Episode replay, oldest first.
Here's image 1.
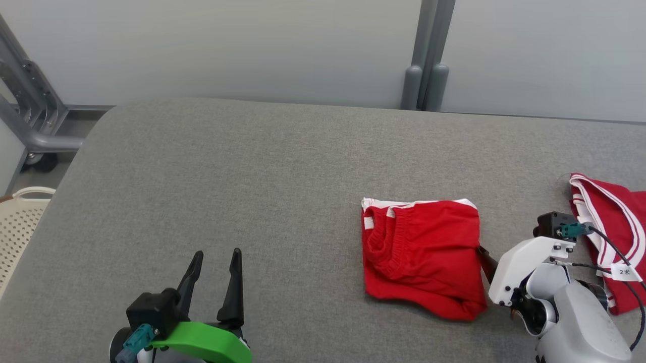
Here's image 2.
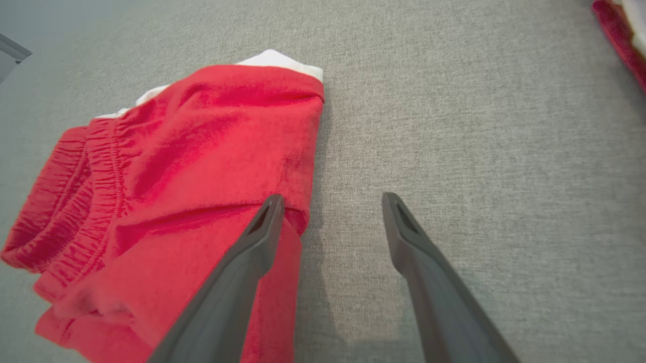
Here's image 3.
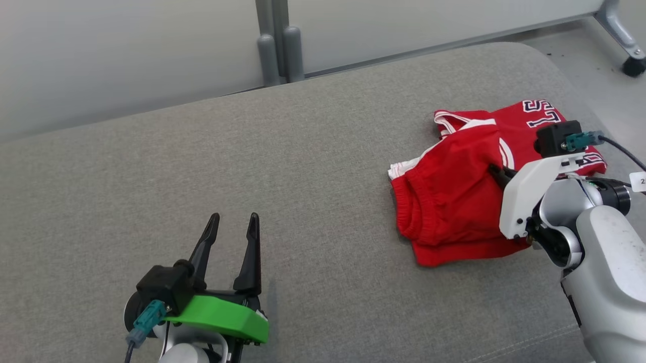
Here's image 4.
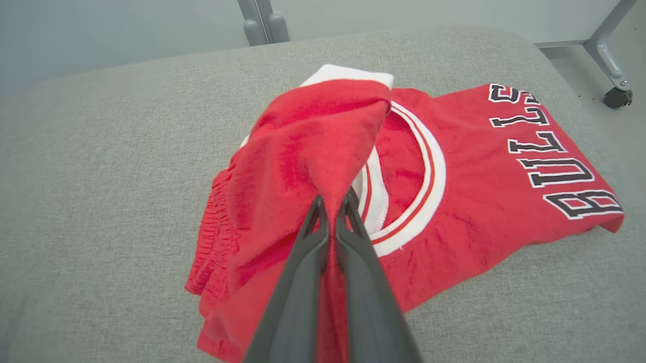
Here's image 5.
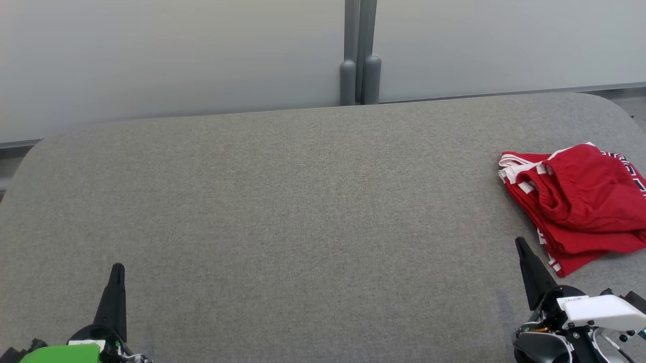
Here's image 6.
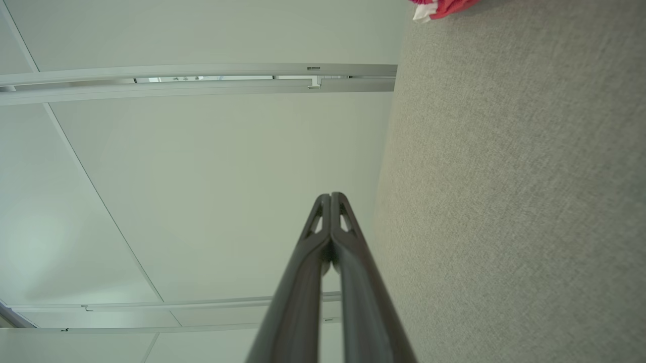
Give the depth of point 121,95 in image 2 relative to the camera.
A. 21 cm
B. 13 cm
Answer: A
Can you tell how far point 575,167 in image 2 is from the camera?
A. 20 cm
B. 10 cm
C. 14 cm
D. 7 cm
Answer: B
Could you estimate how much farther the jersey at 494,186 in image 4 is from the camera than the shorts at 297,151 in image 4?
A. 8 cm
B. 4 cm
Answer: A
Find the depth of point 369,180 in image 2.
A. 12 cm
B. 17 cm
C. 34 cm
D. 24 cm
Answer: A
